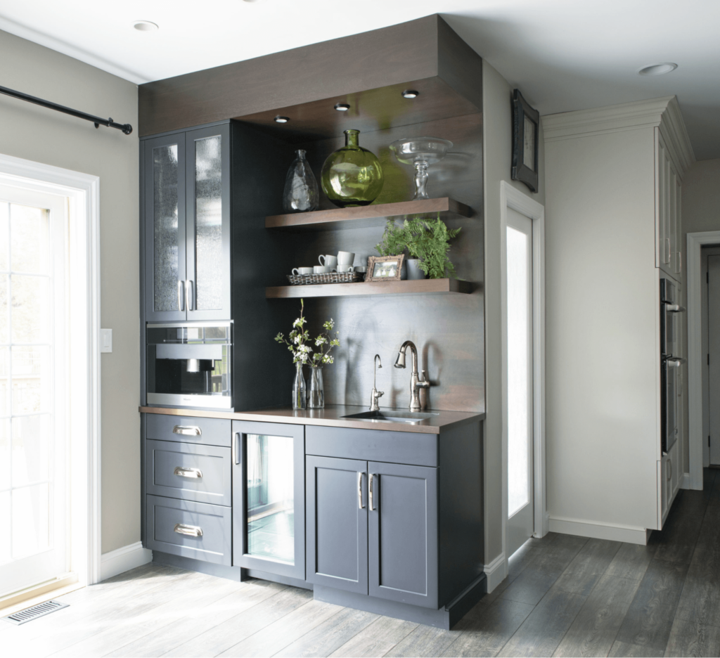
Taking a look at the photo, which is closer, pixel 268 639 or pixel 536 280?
pixel 268 639

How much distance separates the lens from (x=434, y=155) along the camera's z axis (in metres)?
3.07

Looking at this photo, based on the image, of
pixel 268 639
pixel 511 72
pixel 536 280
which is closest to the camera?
pixel 268 639

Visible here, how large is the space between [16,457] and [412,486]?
1.88 metres

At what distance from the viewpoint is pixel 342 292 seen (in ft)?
10.4

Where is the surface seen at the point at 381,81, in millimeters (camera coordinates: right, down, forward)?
(94, -1087, 2785)

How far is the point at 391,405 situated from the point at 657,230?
1910mm

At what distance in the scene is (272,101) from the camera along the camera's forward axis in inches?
121

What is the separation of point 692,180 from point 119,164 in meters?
4.38

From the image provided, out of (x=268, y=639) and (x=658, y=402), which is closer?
(x=268, y=639)

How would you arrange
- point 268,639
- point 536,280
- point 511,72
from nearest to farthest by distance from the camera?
point 268,639 → point 511,72 → point 536,280

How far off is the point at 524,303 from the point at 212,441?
1.97 m

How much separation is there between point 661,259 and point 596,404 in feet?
3.15

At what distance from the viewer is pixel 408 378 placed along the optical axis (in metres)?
3.35

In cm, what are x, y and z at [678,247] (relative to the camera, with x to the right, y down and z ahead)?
(235, -60, 470)

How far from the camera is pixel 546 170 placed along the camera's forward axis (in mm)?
4059

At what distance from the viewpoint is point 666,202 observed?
4.07 metres

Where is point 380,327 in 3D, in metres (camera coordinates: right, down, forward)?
(0.11, -0.01, 3.43)

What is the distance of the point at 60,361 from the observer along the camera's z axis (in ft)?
10.5

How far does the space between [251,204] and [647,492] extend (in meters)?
2.82

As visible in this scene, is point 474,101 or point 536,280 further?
point 536,280

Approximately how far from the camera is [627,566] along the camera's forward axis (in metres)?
3.38

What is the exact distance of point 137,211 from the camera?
3.48m
